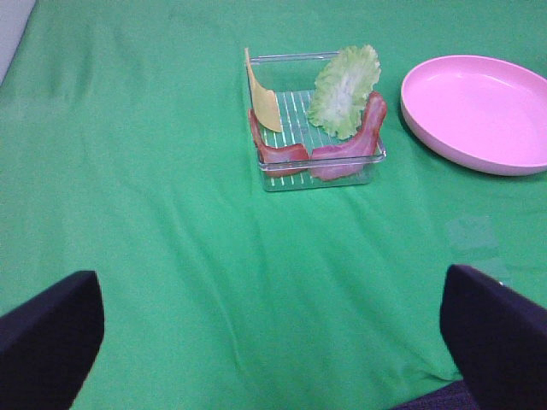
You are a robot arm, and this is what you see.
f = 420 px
Distance, the spot at pixel column 209, row 24 to the spot at pixel column 505, row 140 (centimeters)? Round it. Just the number.
46
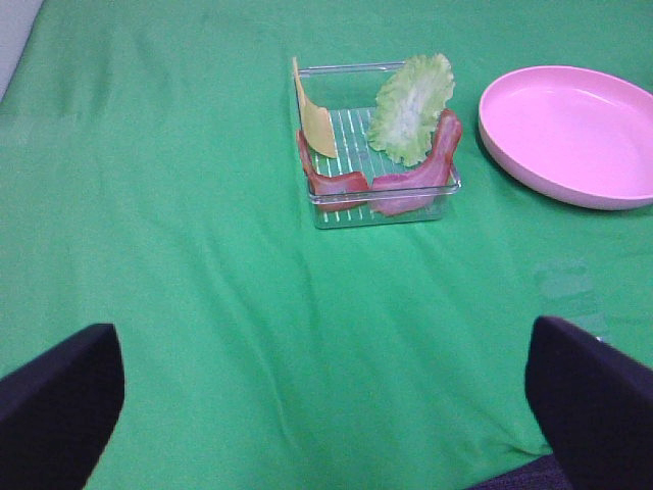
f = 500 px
Distance, the spot at pixel column 462, row 373 to the spot at pixel column 591, row 337 (centimeters)? Round it. Just the number.
29
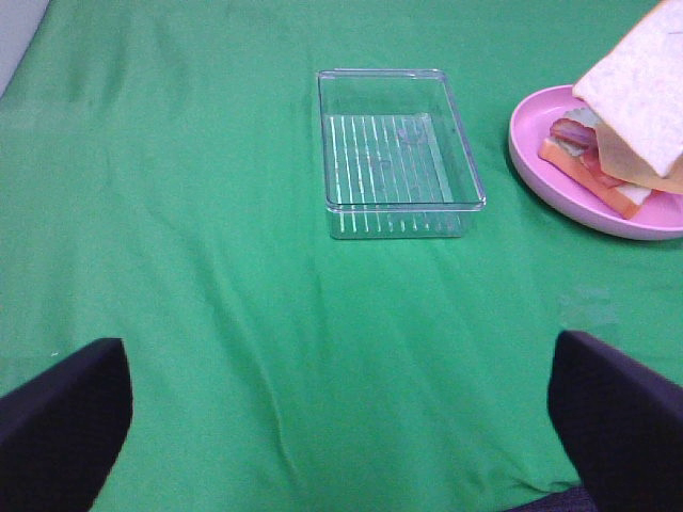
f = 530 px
Distance, the spot at pixel column 68, row 312 to the spot at pixel column 63, row 116 (centimeters)? Round it. Just the number.
24
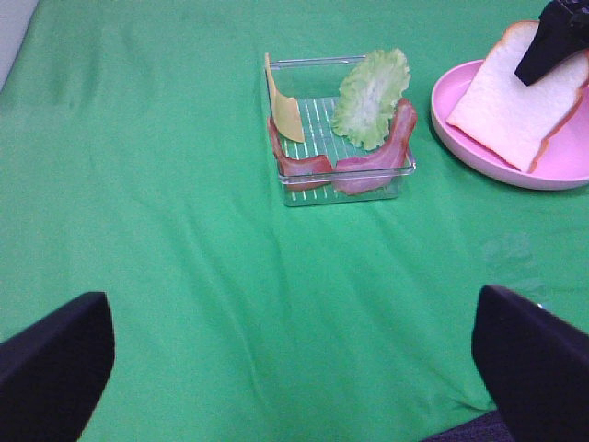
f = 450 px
Distance, the spot at pixel column 496, row 124 to the spot at pixel column 248, row 125 (centimeters)? Round it. Just the number.
28
